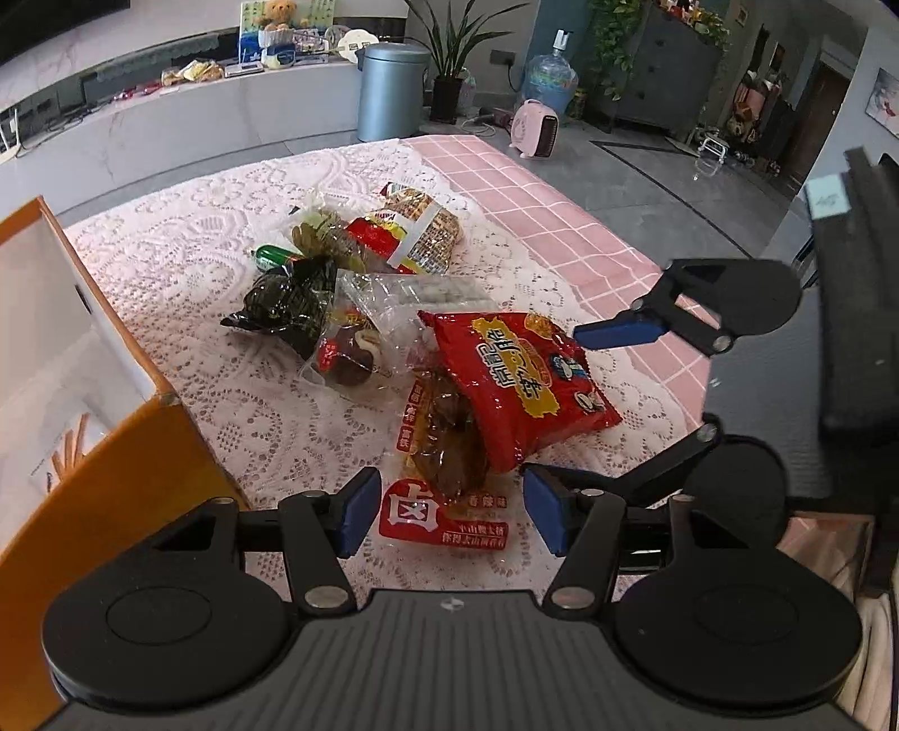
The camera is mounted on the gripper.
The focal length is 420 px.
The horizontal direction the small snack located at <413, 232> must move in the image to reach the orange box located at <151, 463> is left.
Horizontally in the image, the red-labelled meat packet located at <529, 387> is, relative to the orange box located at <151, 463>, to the right.
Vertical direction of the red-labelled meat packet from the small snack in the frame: down
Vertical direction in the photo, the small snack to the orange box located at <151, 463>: down.
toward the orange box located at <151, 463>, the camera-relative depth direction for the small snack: closer
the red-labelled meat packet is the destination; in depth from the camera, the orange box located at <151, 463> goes farther
